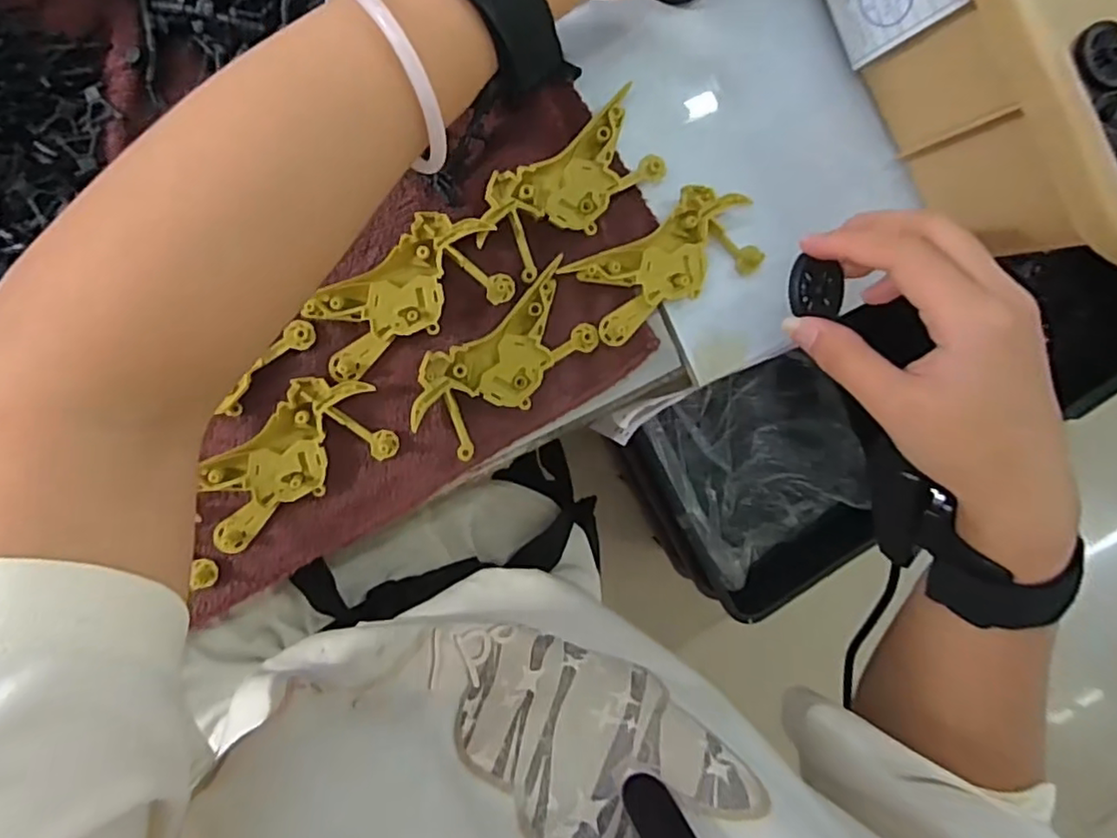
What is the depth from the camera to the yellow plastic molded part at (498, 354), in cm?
31.3
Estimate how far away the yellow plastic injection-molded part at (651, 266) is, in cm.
32.5
